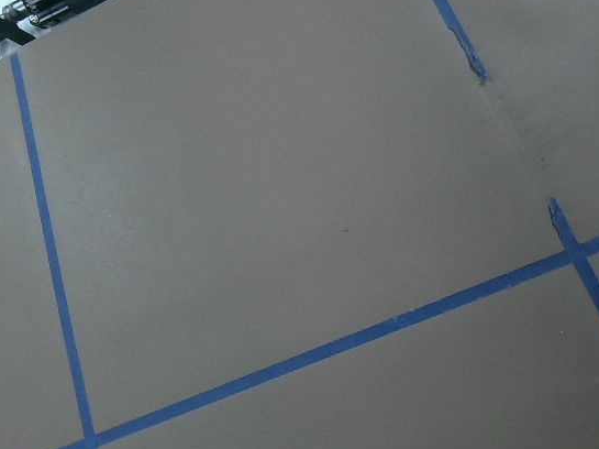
- The point at (41,46) vs the point at (536,223): is the first one farther from the camera? (yes/no)
- Yes
- Give me the direct distance from the point at (188,281) to the point at (536,223).
- Roughly 27.8 centimeters
- From the viewpoint of this shot, is the point at (184,302) under 30 centimeters away? (yes/no)
- No
- Quick one: depth of the point at (398,149)?
- Roughly 40.5 centimeters
- In this picture, how far from the camera is the point at (188,281)?
- Roughly 43.4 centimeters
- How far does the camera sit from the point at (456,123)?
- Roughly 39.6 centimeters
